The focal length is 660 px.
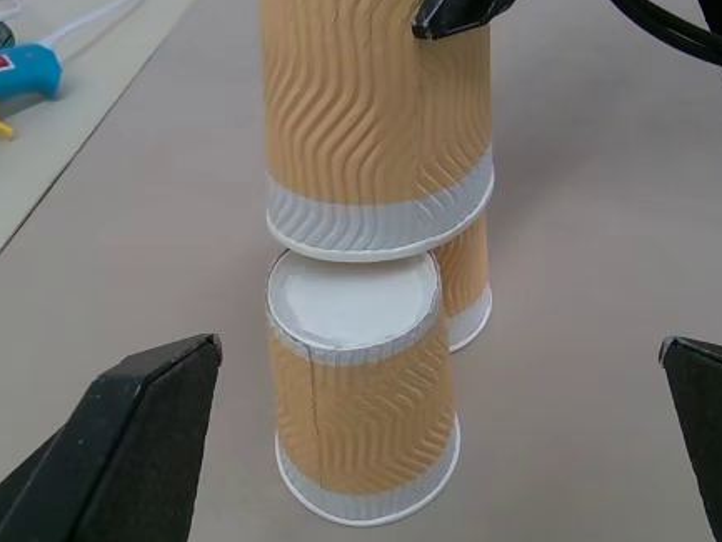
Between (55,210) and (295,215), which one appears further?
(55,210)

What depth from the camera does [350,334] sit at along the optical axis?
0.562 ft

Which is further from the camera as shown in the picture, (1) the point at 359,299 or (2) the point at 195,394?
(1) the point at 359,299

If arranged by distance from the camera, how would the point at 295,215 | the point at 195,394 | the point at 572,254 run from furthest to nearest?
the point at 572,254
the point at 295,215
the point at 195,394

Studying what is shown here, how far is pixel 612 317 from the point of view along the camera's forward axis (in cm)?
28.1

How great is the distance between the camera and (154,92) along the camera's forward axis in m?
0.44

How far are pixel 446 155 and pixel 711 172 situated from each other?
24.0 cm

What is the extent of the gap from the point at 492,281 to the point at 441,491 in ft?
0.35

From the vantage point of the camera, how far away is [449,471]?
22.9 cm

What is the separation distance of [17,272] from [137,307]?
0.07 meters

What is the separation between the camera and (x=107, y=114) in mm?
426

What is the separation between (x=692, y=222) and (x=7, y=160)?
14.90 inches

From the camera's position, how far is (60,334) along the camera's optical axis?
0.971 ft

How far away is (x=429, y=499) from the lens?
0.737 ft

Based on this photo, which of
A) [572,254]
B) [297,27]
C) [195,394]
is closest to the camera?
[195,394]

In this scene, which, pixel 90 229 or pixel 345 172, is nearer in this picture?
pixel 345 172

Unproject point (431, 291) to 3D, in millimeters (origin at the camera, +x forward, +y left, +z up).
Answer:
(180, -19, -6)

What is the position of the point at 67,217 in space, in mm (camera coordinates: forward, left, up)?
(355, 154, 28)

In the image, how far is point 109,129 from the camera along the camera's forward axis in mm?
414

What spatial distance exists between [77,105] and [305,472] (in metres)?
0.33

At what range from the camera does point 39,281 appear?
322 millimetres

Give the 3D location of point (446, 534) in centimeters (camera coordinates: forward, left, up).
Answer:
(21.7, -2.9, -8.9)

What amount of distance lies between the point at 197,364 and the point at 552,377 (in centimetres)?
19.7
